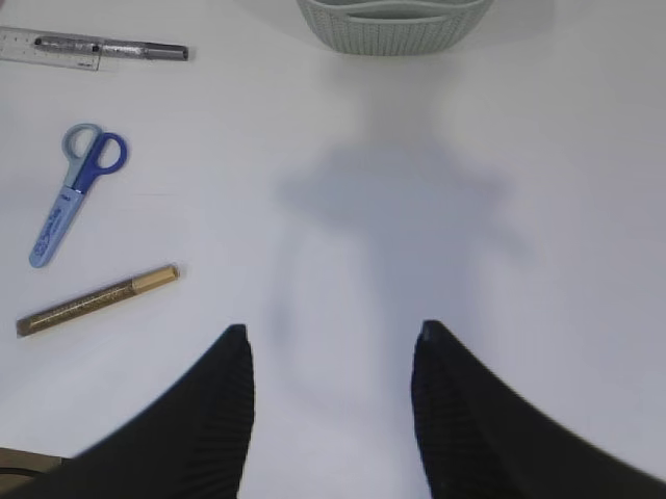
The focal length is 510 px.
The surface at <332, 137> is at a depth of 16 inches.
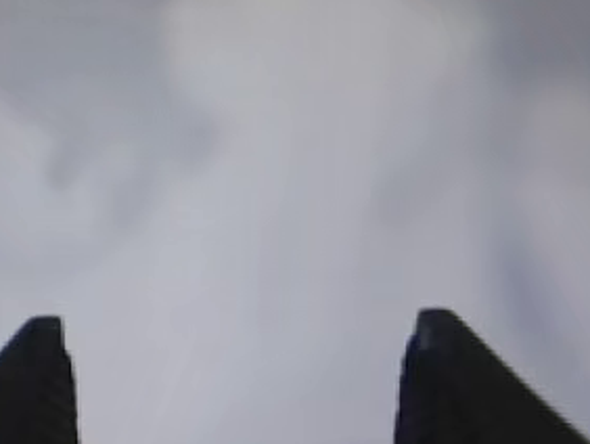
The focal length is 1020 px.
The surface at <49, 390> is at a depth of 4 inches.
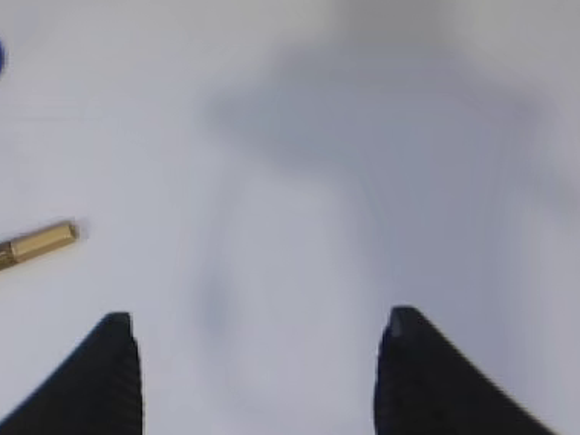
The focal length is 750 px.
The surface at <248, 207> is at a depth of 16 inches.
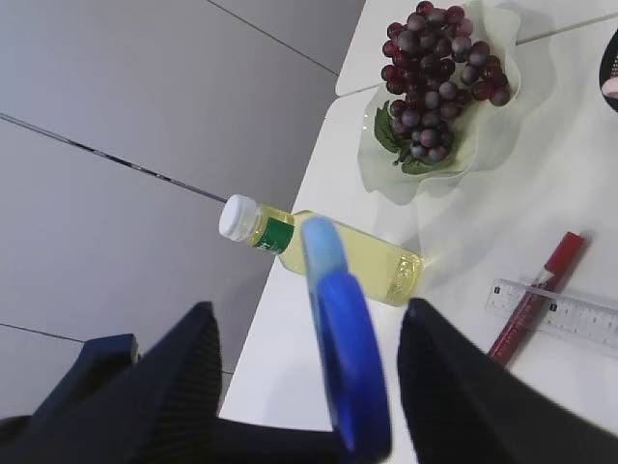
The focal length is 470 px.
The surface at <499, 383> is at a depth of 3 inches.
